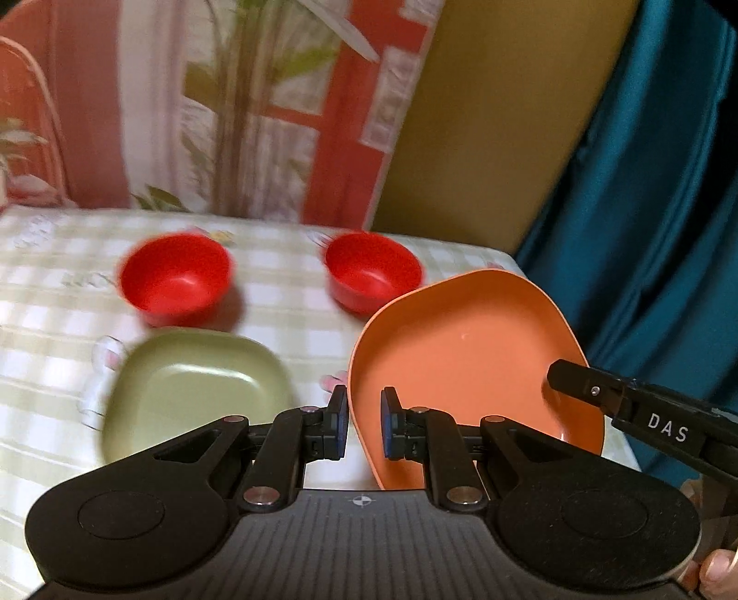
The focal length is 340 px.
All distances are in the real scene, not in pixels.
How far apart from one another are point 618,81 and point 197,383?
675 millimetres

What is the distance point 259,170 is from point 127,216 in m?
0.199

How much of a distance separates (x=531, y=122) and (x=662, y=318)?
337mm

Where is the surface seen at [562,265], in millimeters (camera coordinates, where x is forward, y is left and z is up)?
(535, -334, 85)

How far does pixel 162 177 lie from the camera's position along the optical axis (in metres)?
0.398

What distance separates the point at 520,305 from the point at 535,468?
16.3 centimetres

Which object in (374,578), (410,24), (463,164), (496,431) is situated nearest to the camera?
(374,578)

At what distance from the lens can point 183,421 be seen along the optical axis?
0.767 feet

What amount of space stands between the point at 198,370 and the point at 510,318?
0.244 m

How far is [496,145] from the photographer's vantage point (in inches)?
17.51

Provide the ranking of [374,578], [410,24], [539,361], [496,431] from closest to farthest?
[374,578] → [496,431] → [539,361] → [410,24]

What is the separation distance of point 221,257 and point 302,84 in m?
0.231

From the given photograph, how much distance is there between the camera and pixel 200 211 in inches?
18.00

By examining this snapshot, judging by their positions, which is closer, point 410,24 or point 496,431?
point 496,431

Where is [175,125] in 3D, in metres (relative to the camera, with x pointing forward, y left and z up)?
(0.343, 0.245, 0.237)

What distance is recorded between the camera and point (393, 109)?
38.4cm

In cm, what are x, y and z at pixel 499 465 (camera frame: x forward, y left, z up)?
(7.5, -3.1, -3.7)

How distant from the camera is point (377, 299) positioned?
340 millimetres

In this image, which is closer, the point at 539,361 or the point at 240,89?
the point at 539,361

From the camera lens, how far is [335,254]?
15.05 inches

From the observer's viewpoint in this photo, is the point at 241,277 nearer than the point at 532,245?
Yes

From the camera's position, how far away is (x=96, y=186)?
370mm

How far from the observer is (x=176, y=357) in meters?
0.259
